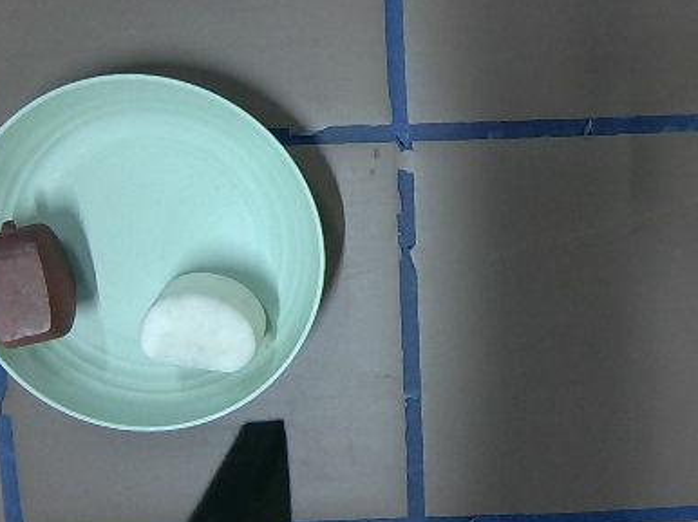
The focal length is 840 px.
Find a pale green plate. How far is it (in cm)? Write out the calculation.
Pixel: (156, 181)
Endpoints: (139, 76), (139, 428)
Size in pixels = 428 - 76 = 352 px
Actual size ≈ 19.8 cm
Depth = focal length * actual size / size in pixels = 840 * 19.8 / 352 = 47.2 cm
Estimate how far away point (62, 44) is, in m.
0.46
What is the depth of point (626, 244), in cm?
48.6
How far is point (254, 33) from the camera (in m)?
0.47
